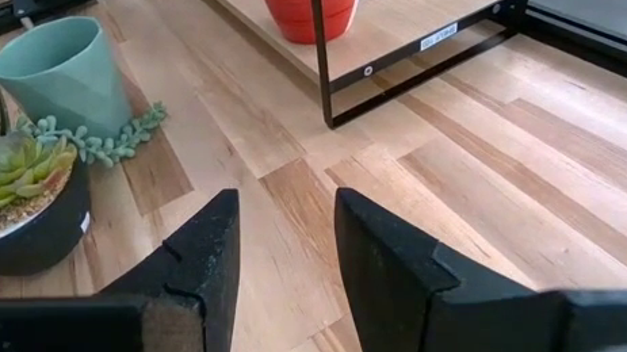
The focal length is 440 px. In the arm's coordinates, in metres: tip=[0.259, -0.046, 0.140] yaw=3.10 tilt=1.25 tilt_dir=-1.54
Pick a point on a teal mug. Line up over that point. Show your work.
Teal mug: at (56, 72)
Spot straight below the gripper: below the image
Error right in the image ≈ -0.162 m
Error up in the image ≈ 0.195 m
Image right, in the arm's axes = (cos(yaw), sin(yaw)) = (cos(3.10), sin(3.10)) = (-0.999, 0.042)
Image up, in the arm's axes = (-sin(yaw), cos(yaw)) = (-0.042, -0.999)
Move = error right * image right + error up * image up = -0.162 * (-0.999, 0.042) + 0.195 * (-0.042, -0.999) = (0.154, -0.202) m
Target = tip + move = (0.259, -0.046) + (0.154, -0.202) = (0.413, -0.248) m
Length of the move = sqrt(0.154^2 + (-0.202)^2) = 0.254 m
Lined up already (within 0.02 m)? 0.254 >= 0.02, so no
